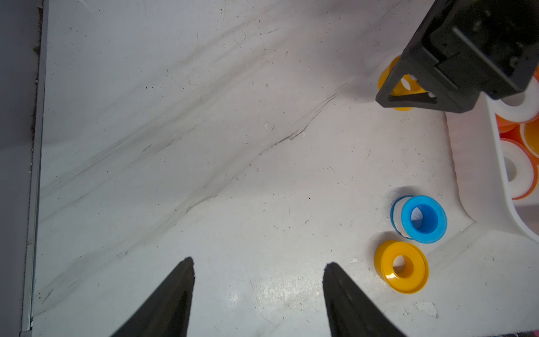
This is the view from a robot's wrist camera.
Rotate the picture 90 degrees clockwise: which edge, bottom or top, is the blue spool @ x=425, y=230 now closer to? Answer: bottom
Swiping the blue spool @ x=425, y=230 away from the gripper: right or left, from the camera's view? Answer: right
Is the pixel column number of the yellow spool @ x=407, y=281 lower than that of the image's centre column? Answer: no
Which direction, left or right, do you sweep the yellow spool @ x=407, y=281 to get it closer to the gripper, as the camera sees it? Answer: left
